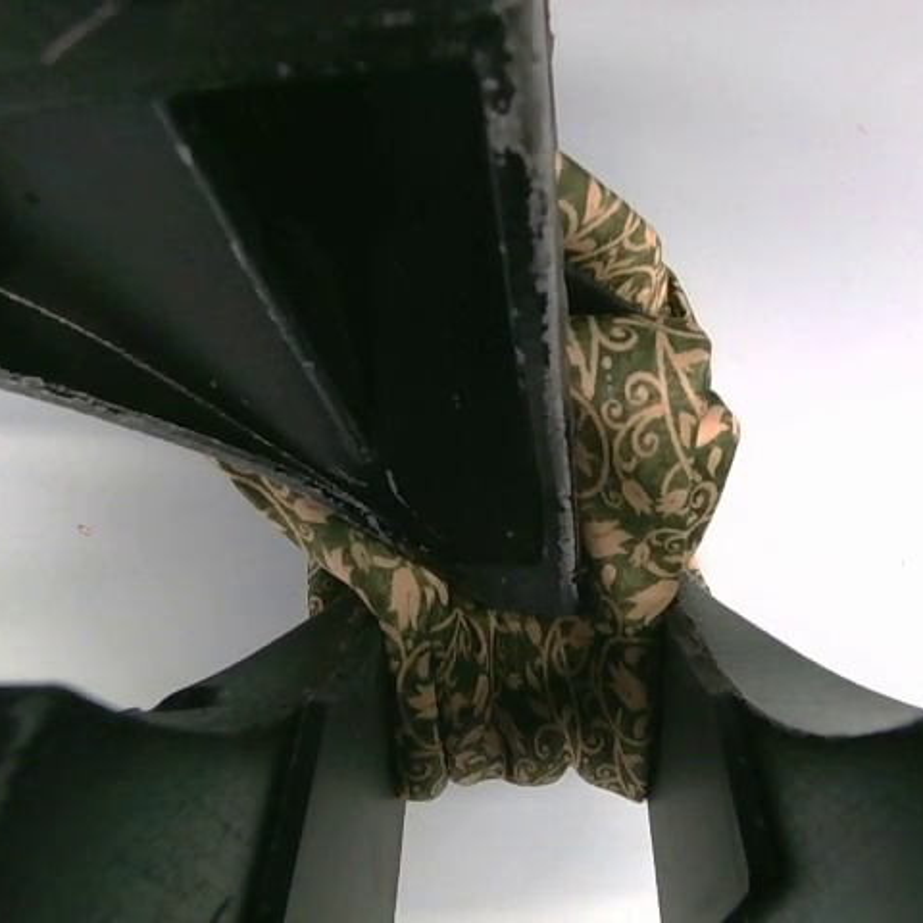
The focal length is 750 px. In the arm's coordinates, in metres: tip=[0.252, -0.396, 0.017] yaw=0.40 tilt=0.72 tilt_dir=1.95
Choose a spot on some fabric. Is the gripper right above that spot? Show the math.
Fabric: at (518, 697)
Spot straight below the gripper: (529, 556)
Gap right in the image ~ -0.001 m
Gap up in the image ~ -0.016 m
Image right, in the arm's axes = (cos(yaw), sin(yaw)) = (cos(0.40), sin(0.40)) = (0.921, 0.389)
Image up, in the arm's axes = (-sin(yaw), cos(yaw)) = (-0.389, 0.921)
Move = gap right * image right + gap up * image up = -0.001 * (0.921, 0.389) + (-0.016) * (-0.389, 0.921) = (0.005, -0.015) m
New position = tip + move = (0.252, -0.396) + (0.005, -0.015) = (0.257, -0.411) m
Length of the move = sqrt(0.005**2 + (-0.015)**2) = 0.016 m
Lined up (within 0.02 m)? 0.016 < 0.02, so yes
